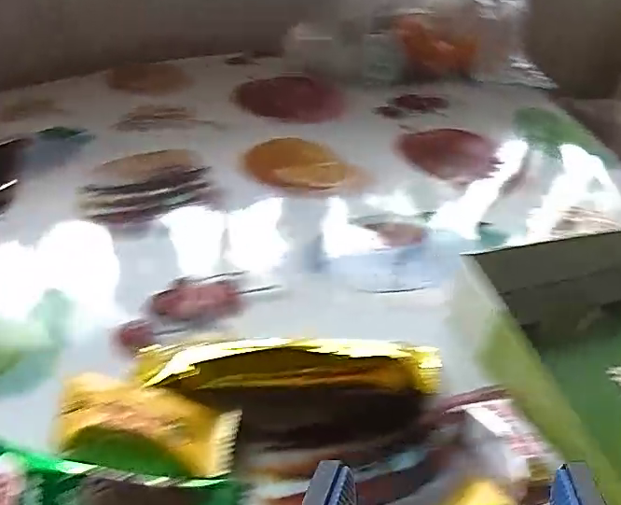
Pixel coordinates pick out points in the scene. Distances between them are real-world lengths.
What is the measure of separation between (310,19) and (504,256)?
12.94 inches

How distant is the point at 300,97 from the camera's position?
47.4 cm

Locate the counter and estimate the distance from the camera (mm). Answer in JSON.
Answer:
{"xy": [284, 154], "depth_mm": 403}

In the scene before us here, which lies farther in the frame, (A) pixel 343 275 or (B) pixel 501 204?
(B) pixel 501 204

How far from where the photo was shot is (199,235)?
33.4 centimetres

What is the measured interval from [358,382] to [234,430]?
5.7 centimetres

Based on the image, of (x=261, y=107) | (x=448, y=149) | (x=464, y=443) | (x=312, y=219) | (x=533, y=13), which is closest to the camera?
(x=464, y=443)

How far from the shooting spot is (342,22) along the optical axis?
0.485m

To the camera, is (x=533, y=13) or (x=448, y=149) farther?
(x=533, y=13)

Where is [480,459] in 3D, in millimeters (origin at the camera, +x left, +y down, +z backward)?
(-70, 88, -224)

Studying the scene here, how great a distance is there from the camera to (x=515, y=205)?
1.212 ft

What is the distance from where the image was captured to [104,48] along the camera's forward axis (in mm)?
535

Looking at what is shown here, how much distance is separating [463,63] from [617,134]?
26.2 centimetres

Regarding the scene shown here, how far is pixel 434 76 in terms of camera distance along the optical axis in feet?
1.694

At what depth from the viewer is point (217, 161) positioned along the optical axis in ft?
1.299

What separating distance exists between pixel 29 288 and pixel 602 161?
42.8 centimetres

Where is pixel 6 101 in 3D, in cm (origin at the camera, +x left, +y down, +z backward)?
(29.6, -14.9, -48.0)

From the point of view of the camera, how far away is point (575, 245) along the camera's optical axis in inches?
11.37
